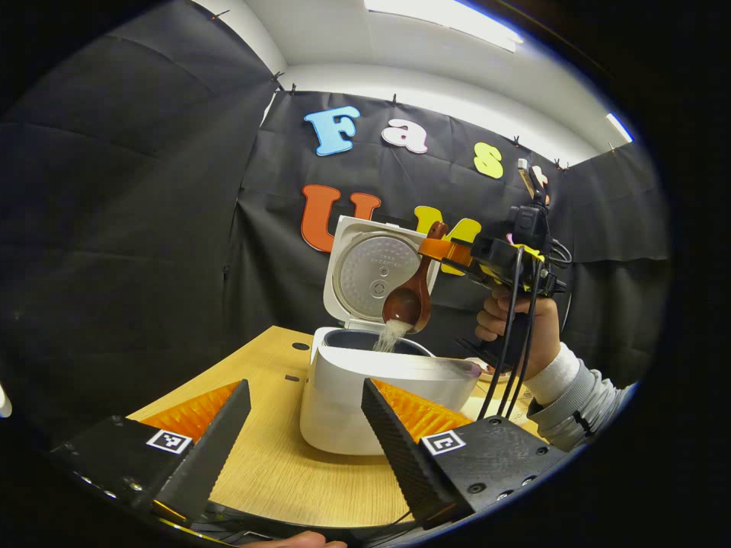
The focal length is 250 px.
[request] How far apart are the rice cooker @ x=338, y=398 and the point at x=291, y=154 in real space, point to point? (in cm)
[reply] roughly 103.6 centimeters
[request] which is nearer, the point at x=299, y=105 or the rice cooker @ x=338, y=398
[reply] The rice cooker @ x=338, y=398 is closer.
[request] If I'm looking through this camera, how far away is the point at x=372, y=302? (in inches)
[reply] Estimated at 19.4 inches.
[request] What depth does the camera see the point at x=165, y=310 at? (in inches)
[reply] Approximately 22.3 inches.
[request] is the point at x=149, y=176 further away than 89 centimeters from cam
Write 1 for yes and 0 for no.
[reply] 0
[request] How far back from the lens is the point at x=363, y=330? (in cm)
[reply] Looks like 48.0 centimeters.
